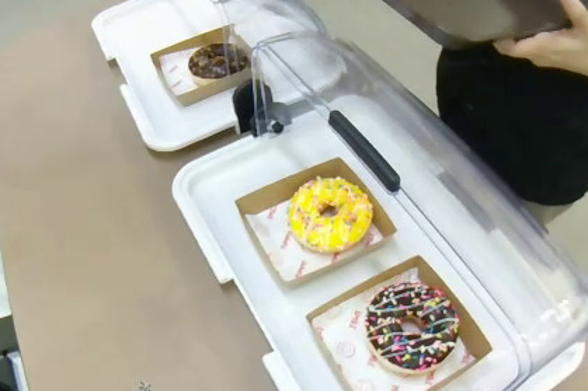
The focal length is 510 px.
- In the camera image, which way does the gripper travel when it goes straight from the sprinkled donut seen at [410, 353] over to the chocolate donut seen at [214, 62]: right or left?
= left
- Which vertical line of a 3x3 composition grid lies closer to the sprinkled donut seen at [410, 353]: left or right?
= right
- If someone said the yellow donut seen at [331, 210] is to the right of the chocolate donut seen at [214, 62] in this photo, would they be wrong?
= no
